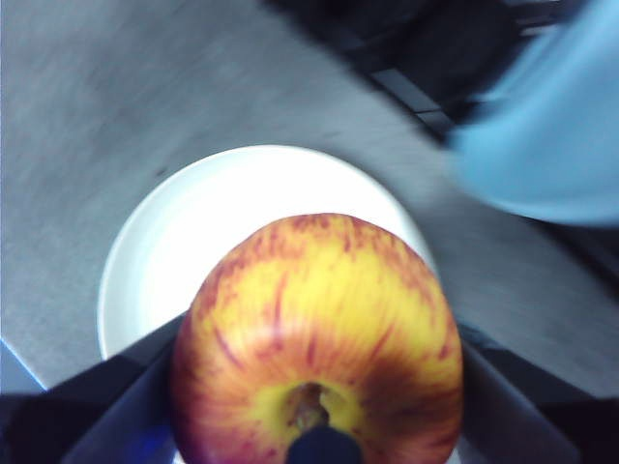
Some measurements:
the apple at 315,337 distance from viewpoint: 0.083 metres
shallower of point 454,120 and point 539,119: point 539,119
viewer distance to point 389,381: 0.086 metres
